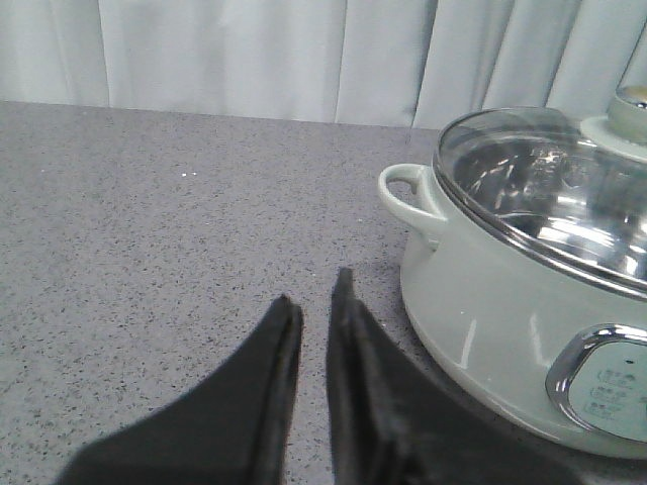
Which lies at the greater depth: the point at (602, 341) or the point at (65, 83)?
Answer: point at (65, 83)
Which lies at the greater depth: the point at (159, 204) or the point at (260, 462)?
Answer: point at (159, 204)
Which lies at the greater depth: the point at (317, 129) or the point at (408, 438)?
Answer: point at (317, 129)
